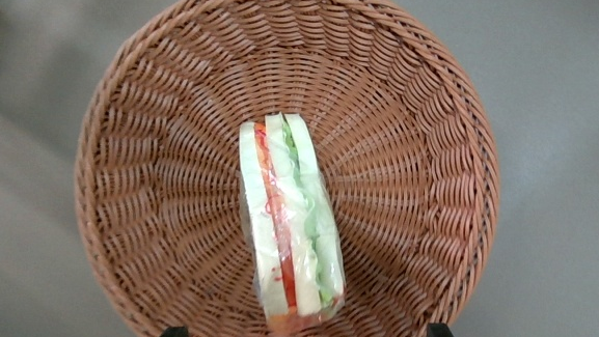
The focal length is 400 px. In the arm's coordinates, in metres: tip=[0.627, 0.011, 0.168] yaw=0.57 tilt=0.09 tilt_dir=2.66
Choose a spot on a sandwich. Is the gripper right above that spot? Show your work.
Sandwich: pixel (292, 224)
Spot straight below the gripper: (317, 268)
Offset right in the image ≈ -0.015 m
Offset up in the image ≈ 0.023 m
Image right, in the arm's axes = (cos(yaw), sin(yaw)) = (cos(0.57), sin(0.57)) = (0.842, 0.540)
Image up, in the arm's axes = (-sin(yaw), cos(yaw)) = (-0.540, 0.842)
Move = offset right * image right + offset up * image up = -0.015 * (0.842, 0.540) + 0.023 * (-0.540, 0.842) = (-0.025, 0.011) m
Goal = tip + move = (0.627, 0.011) + (-0.025, 0.011) = (0.602, 0.022) m
Length of the move = sqrt((-0.025)^2 + 0.011^2) = 0.027 m
Lined up (within 0.02 m)? 0.027 >= 0.02, so no
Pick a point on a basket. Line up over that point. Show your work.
Basket: pixel (415, 84)
Spot straight below the gripper: (317, 268)
Offset right in the image ≈ 0.066 m
Offset up in the image ≈ 0.111 m
Image right, in the arm's axes = (cos(yaw), sin(yaw)) = (cos(0.57), sin(0.57)) = (0.842, 0.540)
Image up, in the arm's axes = (-sin(yaw), cos(yaw)) = (-0.540, 0.842)
Move = offset right * image right + offset up * image up = 0.066 * (0.842, 0.540) + 0.111 * (-0.540, 0.842) = (-0.004, 0.129) m
Goal = tip + move = (0.627, 0.011) + (-0.004, 0.129) = (0.623, 0.140) m
Length of the move = sqrt((-0.004)^2 + 0.129^2) = 0.129 m
Lined up before the move (within 0.02 m)? 0.129 >= 0.02, so no
